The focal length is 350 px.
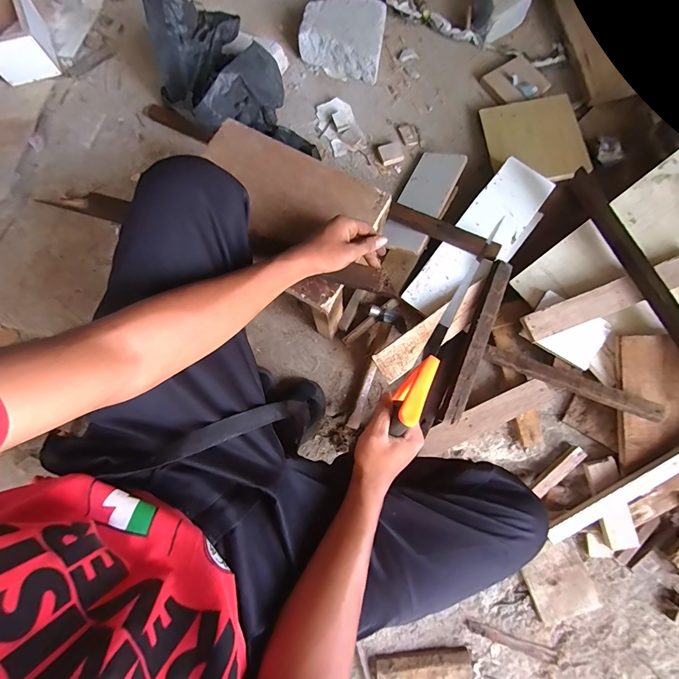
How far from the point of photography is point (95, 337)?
28.7 centimetres

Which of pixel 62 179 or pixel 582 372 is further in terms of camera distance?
pixel 62 179

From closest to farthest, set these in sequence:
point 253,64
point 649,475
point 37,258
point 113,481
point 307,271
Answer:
point 113,481, point 307,271, point 649,475, point 253,64, point 37,258

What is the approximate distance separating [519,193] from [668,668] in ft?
3.097

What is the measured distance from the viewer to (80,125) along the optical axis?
0.857 m

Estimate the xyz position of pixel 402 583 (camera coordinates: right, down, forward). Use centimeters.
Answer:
(7.4, 28.6, 41.6)

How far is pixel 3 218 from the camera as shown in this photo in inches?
31.80

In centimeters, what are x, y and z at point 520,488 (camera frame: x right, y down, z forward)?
(24.1, 19.9, 47.4)

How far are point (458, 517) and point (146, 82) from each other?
44.72 inches

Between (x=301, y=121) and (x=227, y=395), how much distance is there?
2.395ft

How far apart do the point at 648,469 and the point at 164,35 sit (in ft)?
4.054

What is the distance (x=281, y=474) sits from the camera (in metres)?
0.418

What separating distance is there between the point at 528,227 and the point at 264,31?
84.9cm

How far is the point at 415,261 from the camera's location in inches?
29.03

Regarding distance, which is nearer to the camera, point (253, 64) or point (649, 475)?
point (649, 475)

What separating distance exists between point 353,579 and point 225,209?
437mm

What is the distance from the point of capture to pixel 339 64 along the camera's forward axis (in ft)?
2.874

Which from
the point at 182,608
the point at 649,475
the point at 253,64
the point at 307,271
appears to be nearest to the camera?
the point at 182,608

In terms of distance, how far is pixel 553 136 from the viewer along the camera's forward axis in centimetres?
79.1

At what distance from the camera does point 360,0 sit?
86.8 cm

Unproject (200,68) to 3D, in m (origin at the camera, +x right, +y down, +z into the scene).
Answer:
(-0.307, -0.596, 0.782)

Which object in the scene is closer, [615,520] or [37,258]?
[615,520]

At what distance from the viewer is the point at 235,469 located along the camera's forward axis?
0.400 meters
